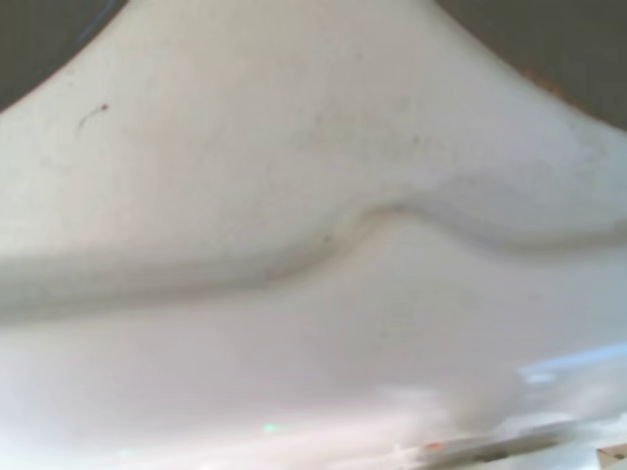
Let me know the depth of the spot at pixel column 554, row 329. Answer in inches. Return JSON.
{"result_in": 4.1}
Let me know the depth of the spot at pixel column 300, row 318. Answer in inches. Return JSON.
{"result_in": 3.8}
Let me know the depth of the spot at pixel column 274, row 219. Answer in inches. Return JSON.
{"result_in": 4.2}
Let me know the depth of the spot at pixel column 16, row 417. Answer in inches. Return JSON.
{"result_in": 3.5}
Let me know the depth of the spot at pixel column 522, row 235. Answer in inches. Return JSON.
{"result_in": 4.5}
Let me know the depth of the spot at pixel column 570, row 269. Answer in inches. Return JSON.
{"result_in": 4.1}
